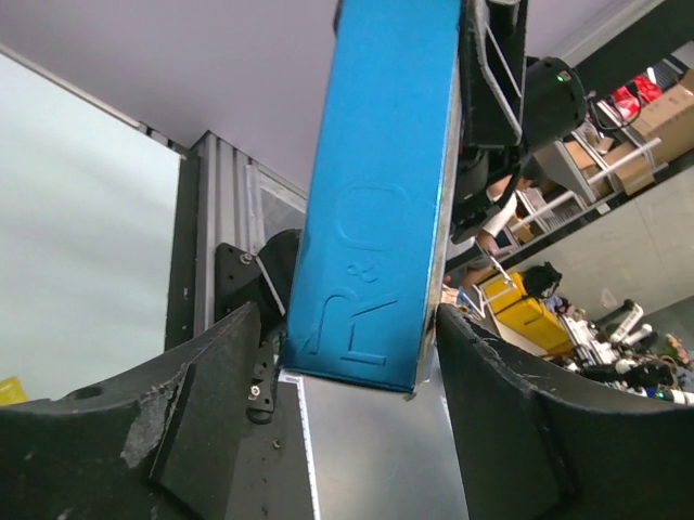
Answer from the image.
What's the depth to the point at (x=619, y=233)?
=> 161 inches
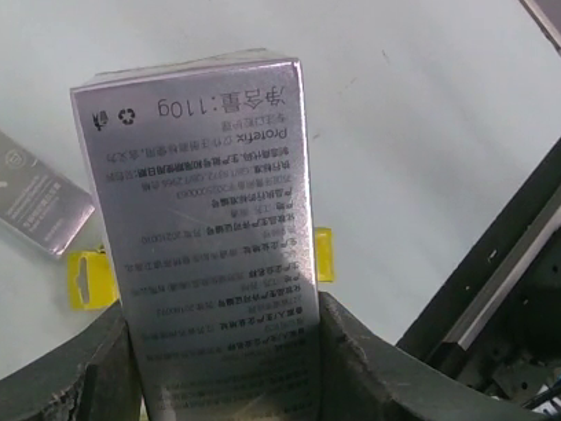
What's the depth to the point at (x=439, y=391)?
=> 3 inches
